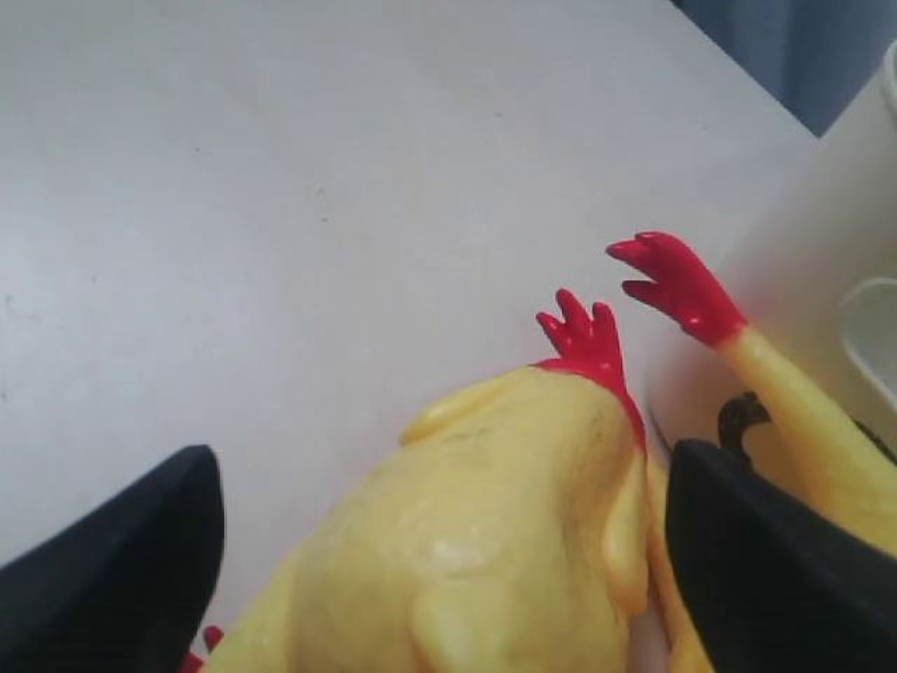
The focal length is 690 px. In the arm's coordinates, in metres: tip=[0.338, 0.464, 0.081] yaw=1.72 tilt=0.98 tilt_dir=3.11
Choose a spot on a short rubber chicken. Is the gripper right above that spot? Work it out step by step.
Short rubber chicken: at (487, 553)
Spot straight below the gripper: (414, 524)
Error right in the image ≈ 0.013 m
Error up in the image ≈ -0.005 m
Image right, in the arm's axes = (cos(yaw), sin(yaw)) = (cos(1.72), sin(1.72)) = (-0.149, 0.989)
Image up, in the arm's axes = (-sin(yaw), cos(yaw)) = (-0.989, -0.149)
Move = error right * image right + error up * image up = 0.013 * (-0.149, 0.989) + (-0.005) * (-0.989, -0.149) = (0.003, 0.014) m
New position = tip + move = (0.338, 0.464) + (0.003, 0.014) = (0.341, 0.478) m
Length of the move = sqrt(0.003^2 + 0.014^2) = 0.014 m
Lined up (within 0.02 m)? 0.014 < 0.02, so yes
